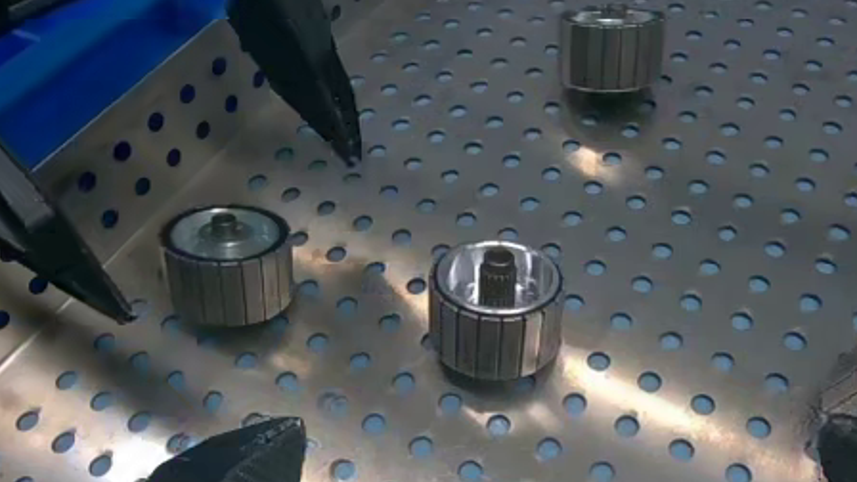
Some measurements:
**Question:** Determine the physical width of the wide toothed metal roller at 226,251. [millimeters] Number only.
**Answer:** 36

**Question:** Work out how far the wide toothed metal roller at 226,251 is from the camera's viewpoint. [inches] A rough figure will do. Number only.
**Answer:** 9

